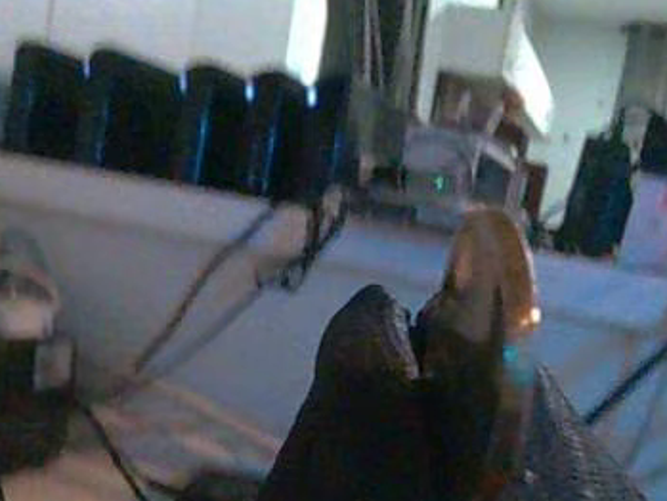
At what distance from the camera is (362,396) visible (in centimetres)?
7.0

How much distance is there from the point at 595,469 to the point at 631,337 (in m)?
0.44

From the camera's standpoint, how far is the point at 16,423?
1.825 feet

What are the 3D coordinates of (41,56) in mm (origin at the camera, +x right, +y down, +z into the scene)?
(-267, -176, 712)

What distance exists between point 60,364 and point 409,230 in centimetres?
28.7

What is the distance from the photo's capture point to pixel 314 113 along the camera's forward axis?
0.64 m

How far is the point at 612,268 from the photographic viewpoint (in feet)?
1.56

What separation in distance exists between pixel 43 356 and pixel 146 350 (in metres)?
0.08

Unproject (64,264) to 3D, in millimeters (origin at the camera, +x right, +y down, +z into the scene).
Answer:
(-230, 14, 662)

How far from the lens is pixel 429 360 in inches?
3.08

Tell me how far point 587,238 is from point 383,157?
0.661 feet

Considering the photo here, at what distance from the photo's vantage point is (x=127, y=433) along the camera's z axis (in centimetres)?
61.1

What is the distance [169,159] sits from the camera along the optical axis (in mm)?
694

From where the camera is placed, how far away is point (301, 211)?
0.56 metres

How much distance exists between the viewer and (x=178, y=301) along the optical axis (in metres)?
0.61

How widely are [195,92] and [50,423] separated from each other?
0.988ft

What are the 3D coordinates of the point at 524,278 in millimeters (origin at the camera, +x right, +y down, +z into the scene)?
(18, 3, 73)

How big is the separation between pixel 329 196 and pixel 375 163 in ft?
0.53
